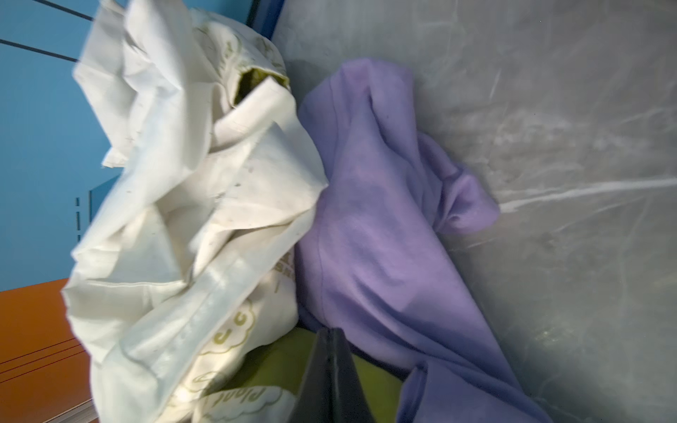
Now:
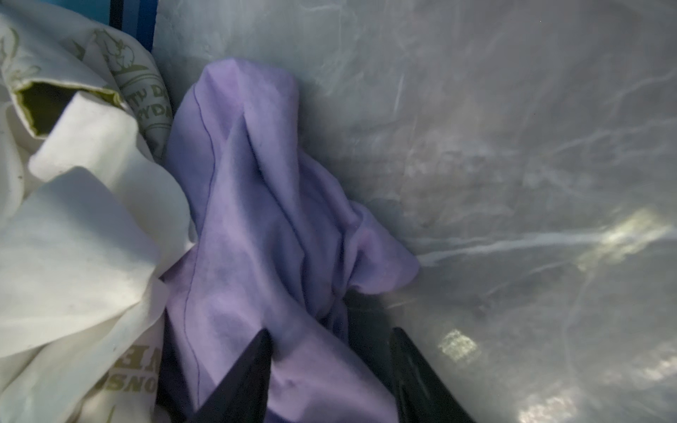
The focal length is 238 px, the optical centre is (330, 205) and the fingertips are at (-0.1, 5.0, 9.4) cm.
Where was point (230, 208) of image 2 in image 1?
[368, 156]
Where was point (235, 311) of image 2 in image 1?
[364, 227]
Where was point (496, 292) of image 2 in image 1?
[565, 228]
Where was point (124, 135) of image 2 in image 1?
[281, 109]
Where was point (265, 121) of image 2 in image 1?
[392, 101]
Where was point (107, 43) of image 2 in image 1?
[261, 46]
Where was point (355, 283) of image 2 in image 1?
[454, 215]
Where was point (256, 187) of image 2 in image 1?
[385, 144]
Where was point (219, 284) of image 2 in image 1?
[354, 209]
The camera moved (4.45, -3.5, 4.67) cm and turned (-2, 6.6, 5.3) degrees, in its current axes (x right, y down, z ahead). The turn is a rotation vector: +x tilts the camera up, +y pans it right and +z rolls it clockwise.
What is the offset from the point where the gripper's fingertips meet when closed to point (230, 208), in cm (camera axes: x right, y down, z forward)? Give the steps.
In image 1: (368, 156)
Lens distortion: small
Corrected for the turn = (368, 156) rotated by (2, -6.6, -5.3) degrees = (335, 146)
Disparity in x = 335 − 230 = 105 px
Pixels from centre = 335 − 330 = 5 px
Depth = (focal length × move right − pixels from centre × move ahead) ÷ disparity = (238 × 4.45 − 5 × 4.67) ÷ 105 = (1059.1 − 23.35) ÷ 105 = 1035.75 ÷ 105 = 9.9 cm
Right of the camera = (x − centre x) × depth ÷ focal length = (230 − 330) × 9.9 ÷ 238 = -4.2 cm
Down from the camera = (y − centre y) × depth ÷ focal length = (208 − 205) × 9.9 ÷ 238 = 0.1 cm
From the fingertips = (right, down, depth) − fingertips = (-4.2, 0.1, 9.9) − (-0.1, 5.0, 9.4) = (-4.1, -4.9, 0.5) cm
Would closing now pinch that exact spot? no
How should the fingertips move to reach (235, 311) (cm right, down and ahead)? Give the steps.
In image 1: (364, 227)
Lens distortion: small
Corrected for the turn = (364, 227) rotated by (2, -6.6, -5.3) degrees = (338, 217)
Disparity in x = 338 − 235 = 103 px
Pixels from centre = 338 − 330 = 8 px
Depth = (focal length × move right − pixels from centre × move ahead) ÷ disparity = (238 × 4.45 − 8 × 4.67) ÷ 103 = (1059.1 − 37.36) ÷ 103 = 1021.74 ÷ 103 = 9.9 cm
Right of the camera ≈ -4.0 cm
Down from the camera ≈ 4.2 cm
From the fingertips = (right, down, depth) − fingertips = (-4.0, 4.2, 9.9) − (-0.1, 5.0, 9.4) = (-3.9, -0.8, 0.5) cm
Would closing now pinch that exact spot? maybe
